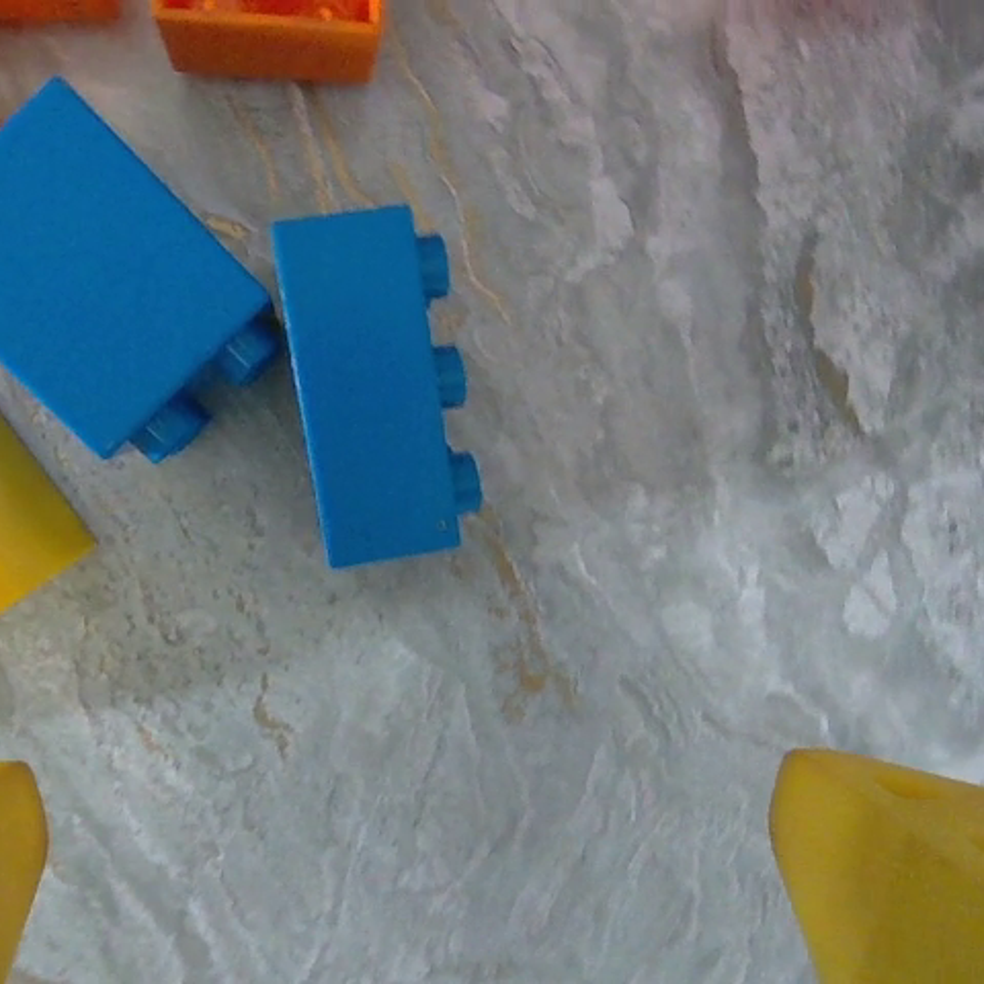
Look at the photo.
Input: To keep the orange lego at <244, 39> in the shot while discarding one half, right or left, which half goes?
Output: right
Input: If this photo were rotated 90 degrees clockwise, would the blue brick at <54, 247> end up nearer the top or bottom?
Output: top
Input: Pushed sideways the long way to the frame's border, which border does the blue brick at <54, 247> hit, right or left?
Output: right
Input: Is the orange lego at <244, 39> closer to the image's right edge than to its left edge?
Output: no
